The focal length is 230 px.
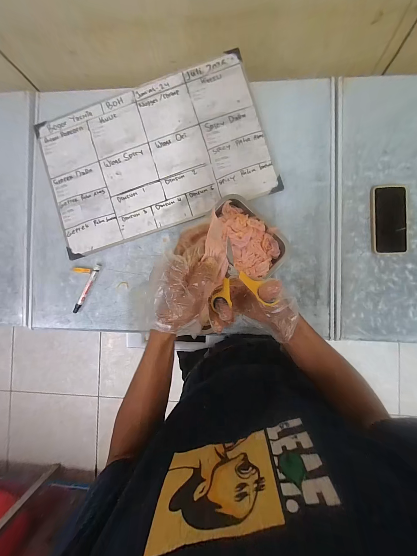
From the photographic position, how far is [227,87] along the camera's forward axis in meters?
0.616

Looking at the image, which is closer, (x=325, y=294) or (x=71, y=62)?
(x=325, y=294)

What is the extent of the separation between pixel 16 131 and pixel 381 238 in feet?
3.453

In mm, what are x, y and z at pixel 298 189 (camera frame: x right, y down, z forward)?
(231, -226, 597)

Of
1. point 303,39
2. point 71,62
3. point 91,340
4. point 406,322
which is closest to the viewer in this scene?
point 406,322

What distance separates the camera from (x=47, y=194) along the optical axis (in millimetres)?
651

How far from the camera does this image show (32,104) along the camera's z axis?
671 mm

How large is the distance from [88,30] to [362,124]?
87.4 centimetres

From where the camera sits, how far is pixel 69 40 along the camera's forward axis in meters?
0.742

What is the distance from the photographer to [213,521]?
0.624ft

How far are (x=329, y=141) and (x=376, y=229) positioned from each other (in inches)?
9.99

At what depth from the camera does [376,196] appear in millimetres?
571

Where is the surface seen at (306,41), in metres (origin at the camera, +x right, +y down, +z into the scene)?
(0.280, -0.680, 0.670)

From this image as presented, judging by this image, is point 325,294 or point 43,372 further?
point 43,372

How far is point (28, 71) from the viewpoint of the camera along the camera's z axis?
76.2 centimetres

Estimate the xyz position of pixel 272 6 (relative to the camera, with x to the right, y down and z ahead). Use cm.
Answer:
(16.8, -71.3, 61.4)

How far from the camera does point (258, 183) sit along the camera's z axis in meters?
0.592

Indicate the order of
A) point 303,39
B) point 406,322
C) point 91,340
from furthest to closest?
point 91,340, point 303,39, point 406,322

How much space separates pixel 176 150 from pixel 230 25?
38.8 centimetres

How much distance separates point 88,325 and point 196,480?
51.9 cm

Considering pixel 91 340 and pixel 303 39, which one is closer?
pixel 303 39

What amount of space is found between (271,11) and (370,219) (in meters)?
0.613

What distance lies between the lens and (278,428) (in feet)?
0.898
